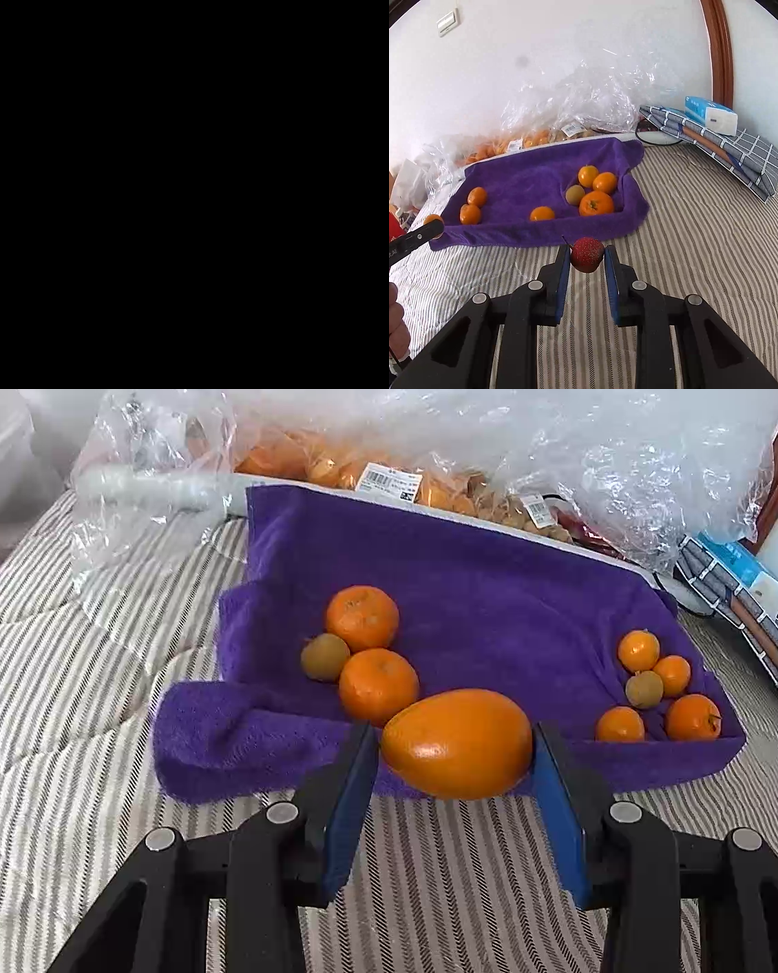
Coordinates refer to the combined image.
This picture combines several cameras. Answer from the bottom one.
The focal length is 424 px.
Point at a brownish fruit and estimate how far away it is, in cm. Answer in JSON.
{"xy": [324, 655], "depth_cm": 20.5}
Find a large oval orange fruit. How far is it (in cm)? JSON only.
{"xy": [457, 741], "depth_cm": 10.4}
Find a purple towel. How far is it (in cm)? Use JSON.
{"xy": [480, 580], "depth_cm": 33.3}
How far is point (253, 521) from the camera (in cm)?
26.6
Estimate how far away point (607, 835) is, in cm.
7.2
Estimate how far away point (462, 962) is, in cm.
13.1
